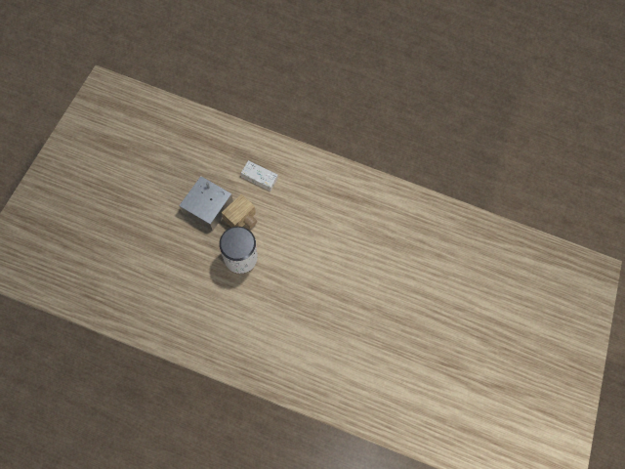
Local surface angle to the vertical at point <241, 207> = 90°
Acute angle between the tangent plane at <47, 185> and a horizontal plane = 0°
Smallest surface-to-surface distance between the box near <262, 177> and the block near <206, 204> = 6.1 cm
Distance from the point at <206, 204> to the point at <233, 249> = 15.3 cm
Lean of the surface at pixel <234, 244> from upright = 90°
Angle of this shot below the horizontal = 71°
